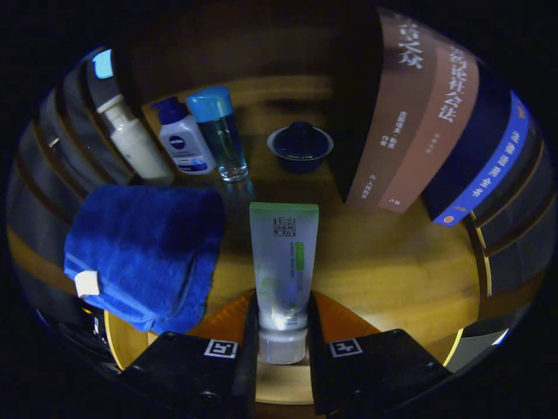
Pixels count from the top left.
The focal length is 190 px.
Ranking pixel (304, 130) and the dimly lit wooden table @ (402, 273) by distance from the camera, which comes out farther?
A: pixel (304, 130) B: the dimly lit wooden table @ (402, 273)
A
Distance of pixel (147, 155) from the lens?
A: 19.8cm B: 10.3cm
A
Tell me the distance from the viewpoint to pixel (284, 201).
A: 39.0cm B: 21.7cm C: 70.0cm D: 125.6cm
B
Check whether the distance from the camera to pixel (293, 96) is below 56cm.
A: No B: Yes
B
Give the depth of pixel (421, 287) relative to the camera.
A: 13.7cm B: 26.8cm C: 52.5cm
A
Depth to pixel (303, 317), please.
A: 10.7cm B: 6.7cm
A
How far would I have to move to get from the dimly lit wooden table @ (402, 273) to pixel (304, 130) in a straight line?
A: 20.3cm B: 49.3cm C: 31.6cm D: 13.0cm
A
